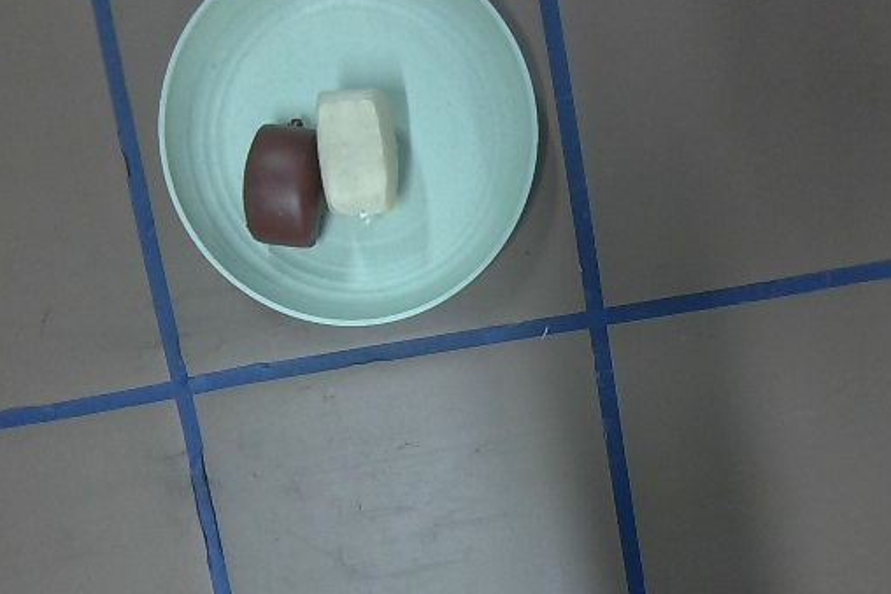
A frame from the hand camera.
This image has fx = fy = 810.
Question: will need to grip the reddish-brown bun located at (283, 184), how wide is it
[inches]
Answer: 1.5in

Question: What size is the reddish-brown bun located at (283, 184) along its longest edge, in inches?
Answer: 2.4in

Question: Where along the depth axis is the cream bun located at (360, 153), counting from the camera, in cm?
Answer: 40.6cm

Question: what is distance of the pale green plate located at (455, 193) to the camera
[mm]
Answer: 449mm

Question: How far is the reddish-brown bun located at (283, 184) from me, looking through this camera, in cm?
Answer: 41.2cm

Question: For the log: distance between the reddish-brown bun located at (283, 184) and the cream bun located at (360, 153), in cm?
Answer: 4.3cm

